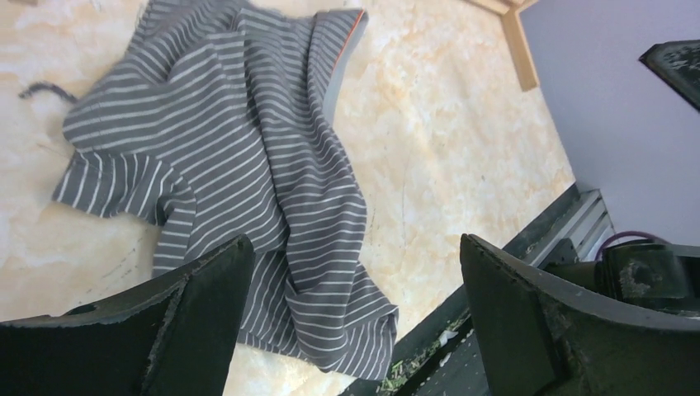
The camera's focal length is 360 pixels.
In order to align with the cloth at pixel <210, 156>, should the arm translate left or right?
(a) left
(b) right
a

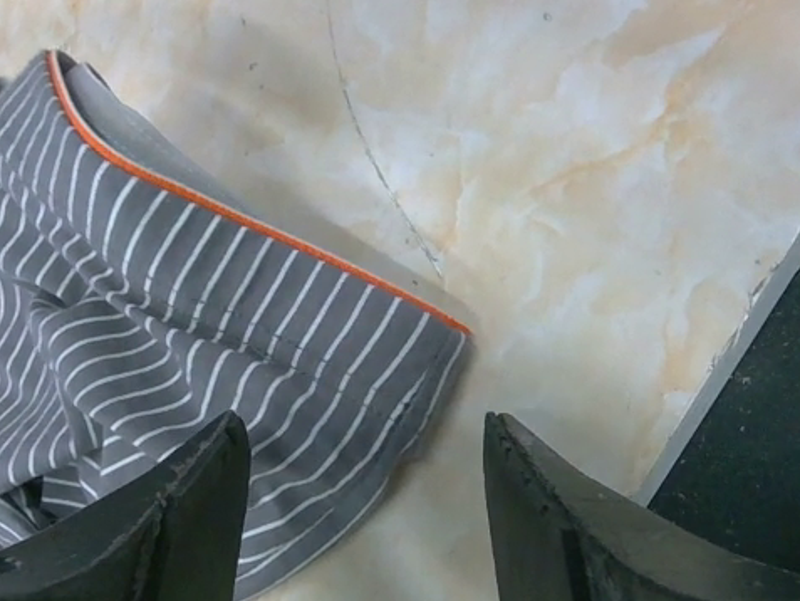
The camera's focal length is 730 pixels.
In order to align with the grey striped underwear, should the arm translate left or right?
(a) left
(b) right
a

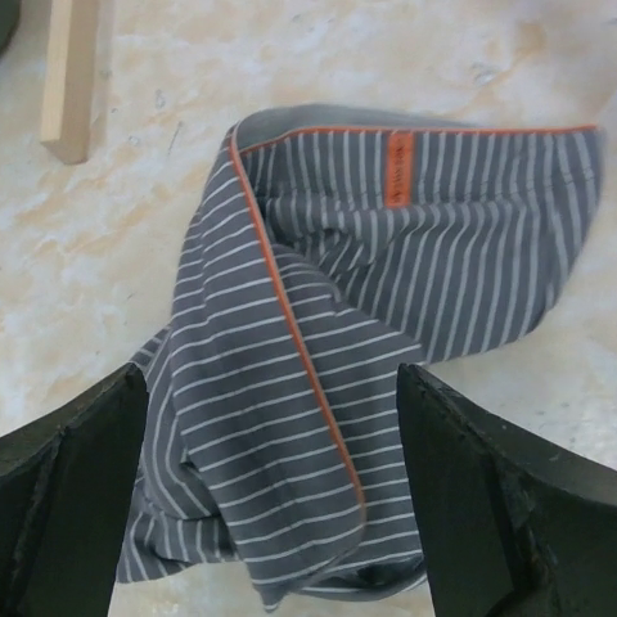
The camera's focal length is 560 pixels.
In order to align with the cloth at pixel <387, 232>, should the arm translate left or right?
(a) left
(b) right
b

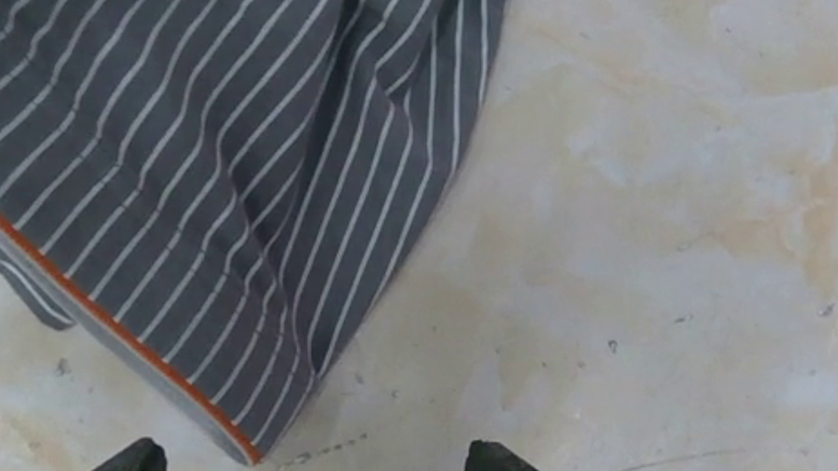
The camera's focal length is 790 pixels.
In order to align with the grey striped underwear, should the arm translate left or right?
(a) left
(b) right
a

